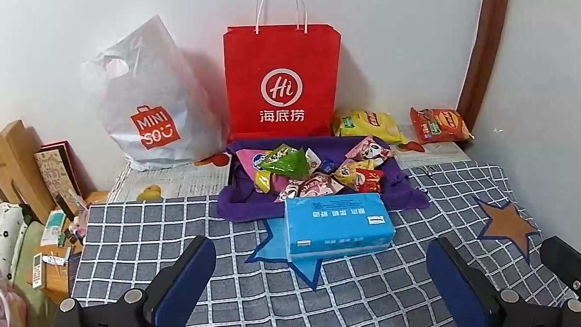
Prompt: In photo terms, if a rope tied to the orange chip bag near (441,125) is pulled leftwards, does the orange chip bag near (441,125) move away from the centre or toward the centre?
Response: toward the centre

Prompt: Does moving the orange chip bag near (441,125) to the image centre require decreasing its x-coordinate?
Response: yes

